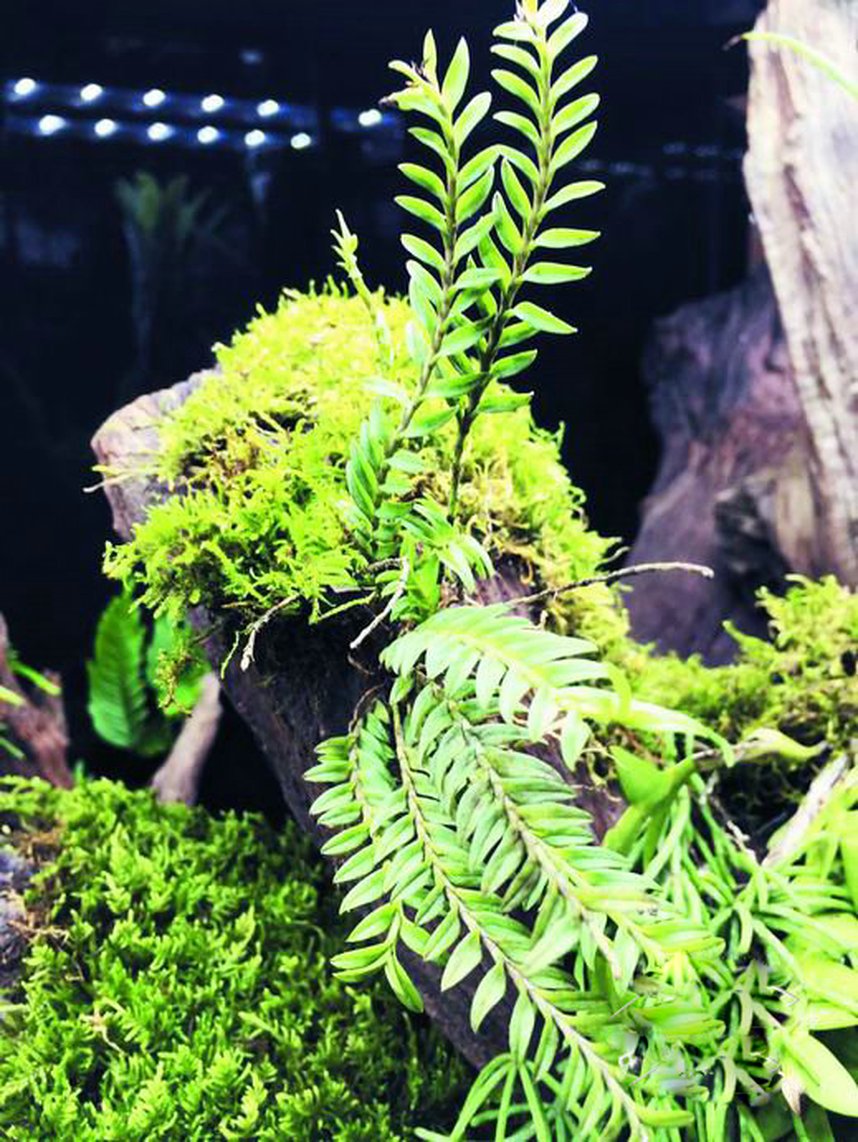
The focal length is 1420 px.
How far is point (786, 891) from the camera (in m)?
0.39
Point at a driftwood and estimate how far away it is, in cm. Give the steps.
Pixel: (306, 688)
Edges: (123, 410), (505, 1045)
Span in the image = √((505 − 123)² + (1045 − 410)²) = 741 px
Actual span ≈ 21.0 cm
Distance from the camera = focal length × actual span / span in the image = 1420 × 21.0 / 741 = 40.2 cm
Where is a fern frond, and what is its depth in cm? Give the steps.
Pixel: (528, 673)
Edges: (412, 630), (723, 742)
Span in the image = √((723 − 412)² + (742 − 630)²) = 331 px
Actual span ≈ 7.5 cm
Distance from the camera = focal length × actual span / span in the image = 1420 × 7.5 / 331 = 32.2 cm
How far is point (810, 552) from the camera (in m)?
0.58
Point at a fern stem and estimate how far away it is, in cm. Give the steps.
Pixel: (519, 268)
Edges: (450, 516), (544, 30)
Span in the image = √((544 − 450)² + (516 − 30)²) = 495 px
Actual span ≈ 11.8 cm
Distance from the camera = focal length × actual span / span in the image = 1420 × 11.8 / 495 = 33.9 cm
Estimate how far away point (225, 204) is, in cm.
59.4
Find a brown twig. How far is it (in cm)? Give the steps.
Pixel: (615, 577)
Edges: (516, 599), (710, 567)
Span in the image = √((710 − 516)² + (599 − 567)²) = 197 px
Actual span ≈ 5.0 cm
Distance from the camera = focal length × actual span / span in the image = 1420 × 5.0 / 197 = 36.0 cm
